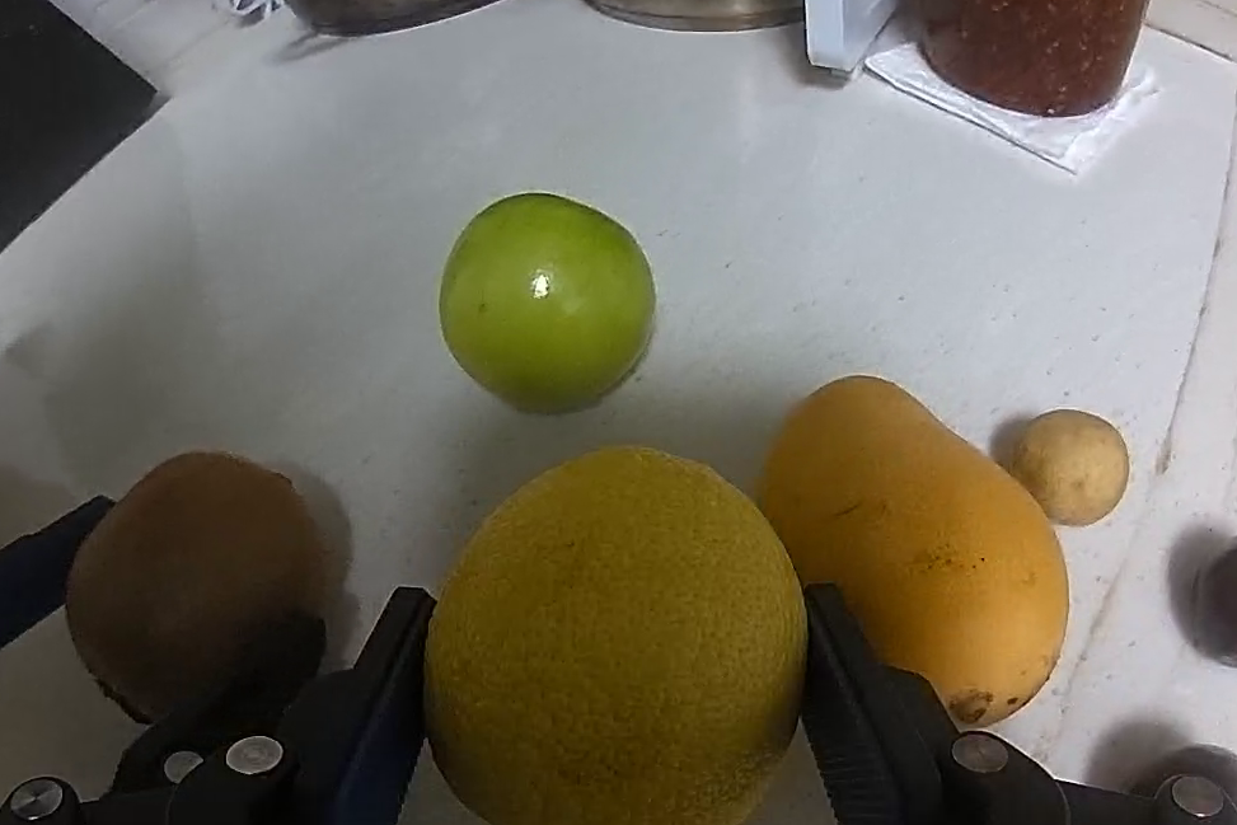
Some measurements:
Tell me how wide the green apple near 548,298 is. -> 5.0 cm
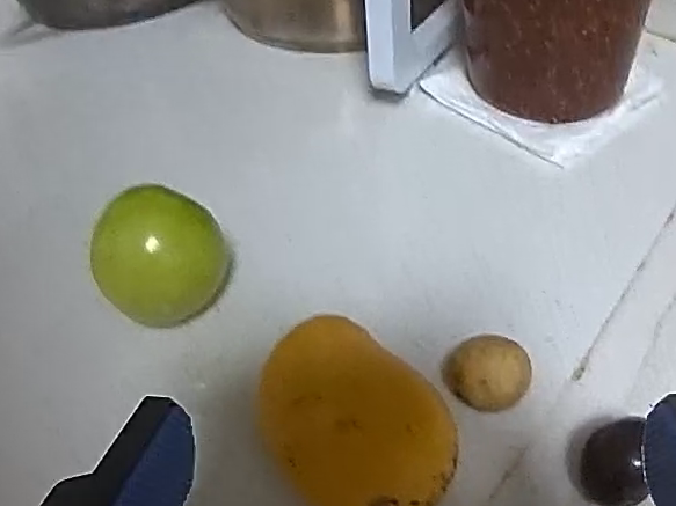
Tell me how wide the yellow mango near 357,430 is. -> 4.8 cm
